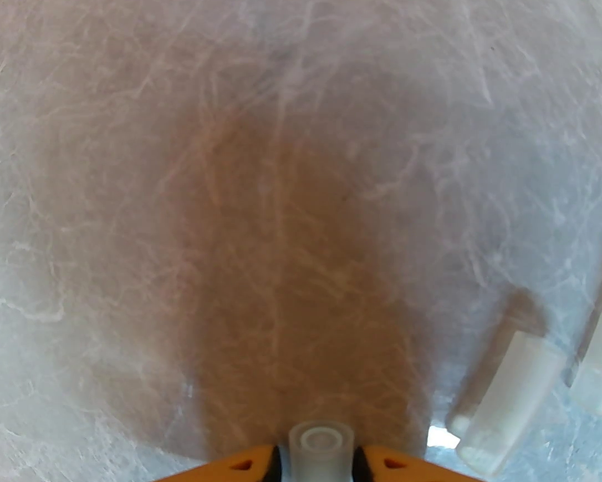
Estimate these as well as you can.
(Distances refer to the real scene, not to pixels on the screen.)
**Question:** How far is it from point (383, 198) over to point (319, 76)?
**Answer:** 2.9 centimetres

**Question:** What distance separates point (108, 138) from the camera?
**Answer:** 7.8 centimetres

**Question:** What is the distance between point (438, 8) and point (504, 466), measured point to point?
**Answer:** 12.7 centimetres

**Question:** Estimate how far from the lens point (383, 198) is.
**Answer:** 7.6 centimetres

**Question:** What is the direct line distance between point (59, 9) and point (108, 138)?
**Answer:** 5.3 centimetres

**Question:** Say whether point (59, 9) is located less than 13 centimetres from the camera that shot this. (yes/no)
**Answer:** yes

**Question:** What's the depth of point (504, 466) in this frame?
**Answer:** 8.4 centimetres

